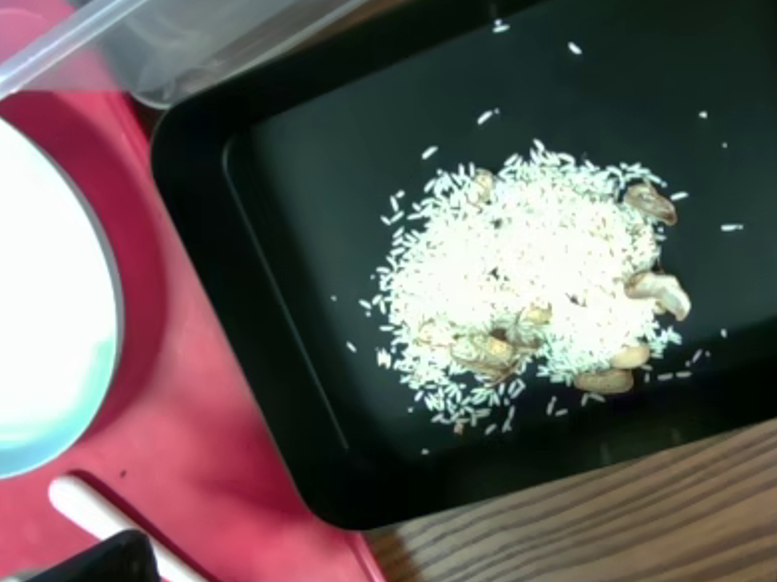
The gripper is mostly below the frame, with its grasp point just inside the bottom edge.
Q: side-to-side offset of the black tray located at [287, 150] from fingertips
Give it in inches. Reply in plain English.
A: 3 inches to the left to line up with the black tray.
Q: vertical gripper-frame offset to the black tray? Give it in inches. Reply in plain English.
A: Around 1 inch up, I think.
Q: Does the TCP fall short of the black tray after 3.9 inches along its heading? Write 1 for yes and 0 for no.
A: 1
